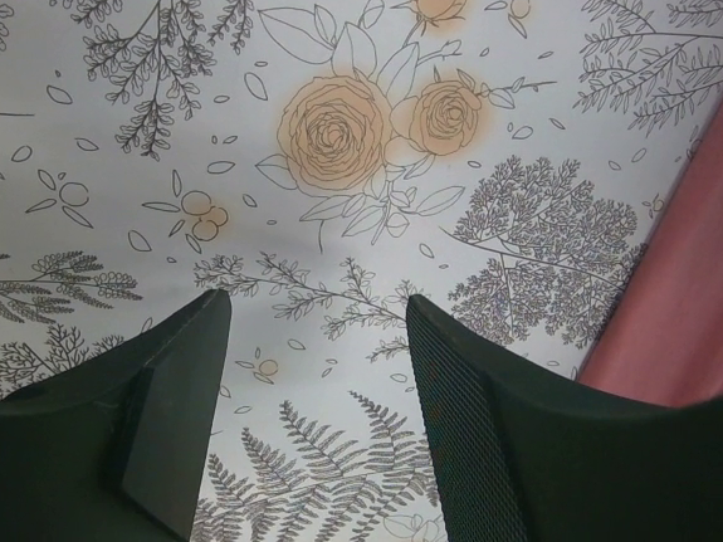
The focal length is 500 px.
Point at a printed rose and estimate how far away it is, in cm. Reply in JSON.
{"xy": [335, 130], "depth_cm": 16.5}
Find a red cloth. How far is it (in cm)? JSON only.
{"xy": [662, 352], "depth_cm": 25.3}
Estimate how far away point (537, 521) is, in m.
0.065
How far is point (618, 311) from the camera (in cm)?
23.3
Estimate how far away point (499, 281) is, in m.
0.207
